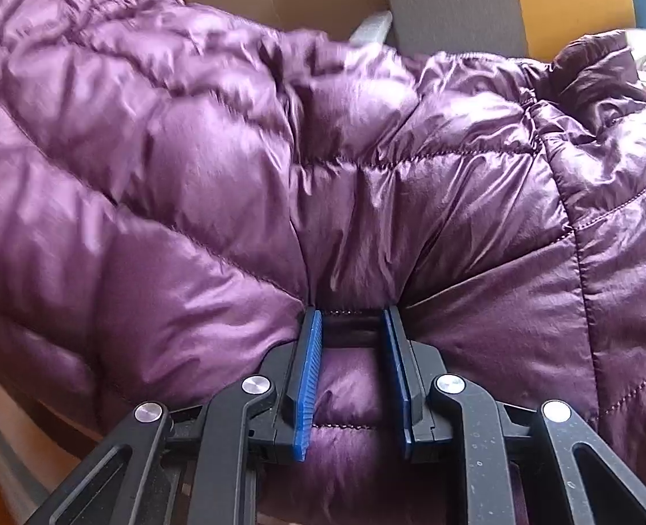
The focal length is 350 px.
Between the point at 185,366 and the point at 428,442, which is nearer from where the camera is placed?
the point at 428,442

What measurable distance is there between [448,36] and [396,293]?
3.029 ft

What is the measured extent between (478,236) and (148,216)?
11.9 cm

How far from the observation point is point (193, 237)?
0.120 meters

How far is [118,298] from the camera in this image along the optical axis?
0.356ft

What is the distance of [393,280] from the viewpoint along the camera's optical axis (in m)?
0.121

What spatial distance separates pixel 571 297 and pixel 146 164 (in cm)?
16.4

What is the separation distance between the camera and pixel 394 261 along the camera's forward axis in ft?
0.395

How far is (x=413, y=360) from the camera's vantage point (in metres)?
0.095

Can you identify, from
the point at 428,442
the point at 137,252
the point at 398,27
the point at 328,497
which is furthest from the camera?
the point at 398,27

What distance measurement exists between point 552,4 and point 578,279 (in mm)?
966

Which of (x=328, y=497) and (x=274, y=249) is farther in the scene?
(x=274, y=249)

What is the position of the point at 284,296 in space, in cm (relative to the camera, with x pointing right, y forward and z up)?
(-1.4, 12.6, -1.2)

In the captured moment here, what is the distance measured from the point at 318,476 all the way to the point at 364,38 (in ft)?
2.396

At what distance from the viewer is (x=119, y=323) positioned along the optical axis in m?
0.106

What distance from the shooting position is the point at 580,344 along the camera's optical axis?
91mm

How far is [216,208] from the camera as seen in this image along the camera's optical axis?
0.399ft

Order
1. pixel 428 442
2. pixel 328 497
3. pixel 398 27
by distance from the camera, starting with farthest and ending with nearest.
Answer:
pixel 398 27 > pixel 328 497 > pixel 428 442

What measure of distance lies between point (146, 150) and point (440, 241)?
119 millimetres

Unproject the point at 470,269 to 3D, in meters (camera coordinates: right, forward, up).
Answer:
(0.050, 0.113, -0.003)

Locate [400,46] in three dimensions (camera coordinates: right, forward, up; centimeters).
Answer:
(20.5, 81.8, 58.8)

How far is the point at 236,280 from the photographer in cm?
12.1

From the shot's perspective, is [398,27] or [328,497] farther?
[398,27]
